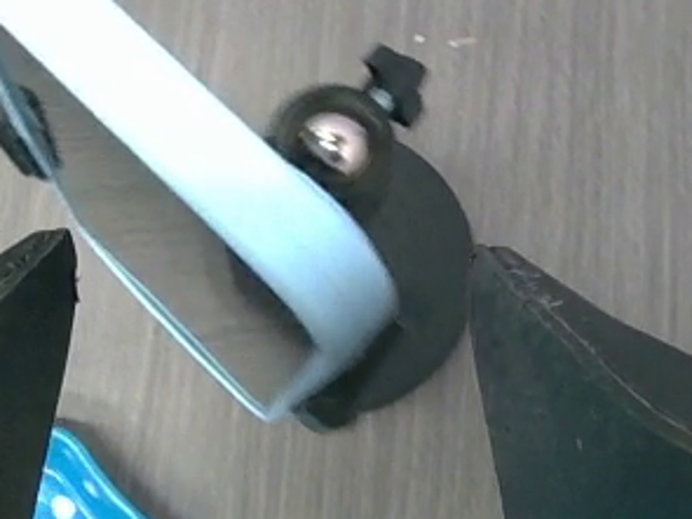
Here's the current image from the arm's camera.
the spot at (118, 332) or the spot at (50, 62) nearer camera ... spot at (50, 62)
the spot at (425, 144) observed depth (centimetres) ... 37.2
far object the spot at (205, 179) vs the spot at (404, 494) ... spot at (404, 494)
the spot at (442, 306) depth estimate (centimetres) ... 35.1
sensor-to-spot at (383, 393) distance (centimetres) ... 34.8
